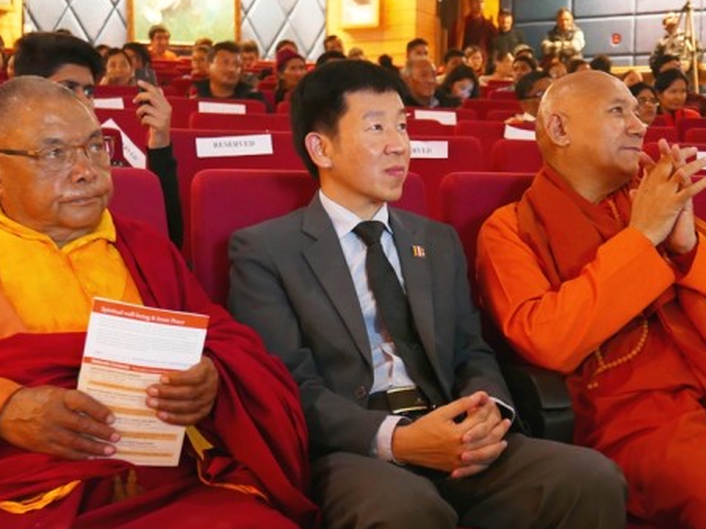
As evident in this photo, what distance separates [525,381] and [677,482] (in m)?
0.30

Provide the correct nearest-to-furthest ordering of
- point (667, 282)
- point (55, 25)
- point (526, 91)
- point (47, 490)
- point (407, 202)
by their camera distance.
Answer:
point (47, 490), point (667, 282), point (407, 202), point (526, 91), point (55, 25)

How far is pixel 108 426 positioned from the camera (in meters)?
1.39

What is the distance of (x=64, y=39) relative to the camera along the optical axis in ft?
8.31

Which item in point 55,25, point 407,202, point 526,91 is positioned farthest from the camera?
point 55,25

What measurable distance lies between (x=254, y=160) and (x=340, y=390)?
120cm

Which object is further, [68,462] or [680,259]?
[680,259]

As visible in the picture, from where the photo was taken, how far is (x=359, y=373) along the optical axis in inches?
66.3

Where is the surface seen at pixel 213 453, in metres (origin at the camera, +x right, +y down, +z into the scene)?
(-0.22, 0.29, 1.53)

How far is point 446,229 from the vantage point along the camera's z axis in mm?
1920

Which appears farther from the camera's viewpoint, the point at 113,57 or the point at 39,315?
the point at 113,57

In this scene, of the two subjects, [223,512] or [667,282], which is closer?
[223,512]

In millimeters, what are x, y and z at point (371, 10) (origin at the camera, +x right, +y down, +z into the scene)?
(235, -3151, 12190)

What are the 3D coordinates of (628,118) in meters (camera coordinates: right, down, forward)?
(0.57, -0.30, 2.00)

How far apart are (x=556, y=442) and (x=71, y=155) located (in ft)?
3.05

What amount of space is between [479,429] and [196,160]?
147 cm

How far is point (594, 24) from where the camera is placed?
1255 centimetres

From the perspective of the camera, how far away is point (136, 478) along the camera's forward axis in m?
1.47

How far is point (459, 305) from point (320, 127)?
0.44 meters

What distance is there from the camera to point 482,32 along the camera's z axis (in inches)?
476

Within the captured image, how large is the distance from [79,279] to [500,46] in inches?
425

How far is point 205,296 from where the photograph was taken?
1.70m

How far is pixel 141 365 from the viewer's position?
1394mm
